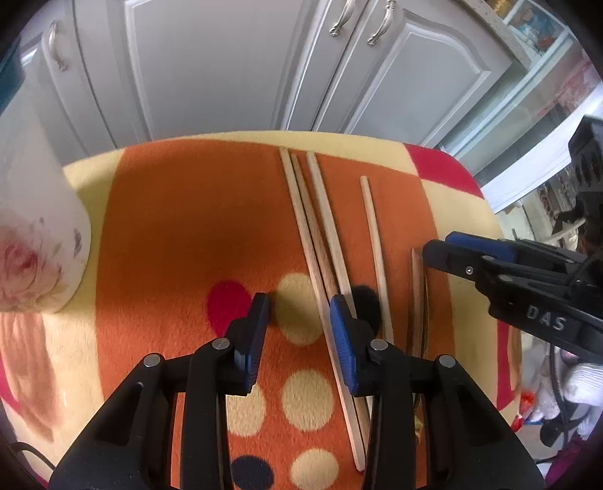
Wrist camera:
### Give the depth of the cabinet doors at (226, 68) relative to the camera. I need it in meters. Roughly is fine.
about 0.28 m

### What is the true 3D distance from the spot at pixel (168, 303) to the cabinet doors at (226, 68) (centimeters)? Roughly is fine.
about 37 cm

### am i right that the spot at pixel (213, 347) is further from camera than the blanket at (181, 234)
no

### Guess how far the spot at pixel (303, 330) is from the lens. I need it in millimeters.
about 126 mm

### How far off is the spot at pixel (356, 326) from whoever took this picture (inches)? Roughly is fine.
about 4 in

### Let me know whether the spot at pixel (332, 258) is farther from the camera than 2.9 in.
yes

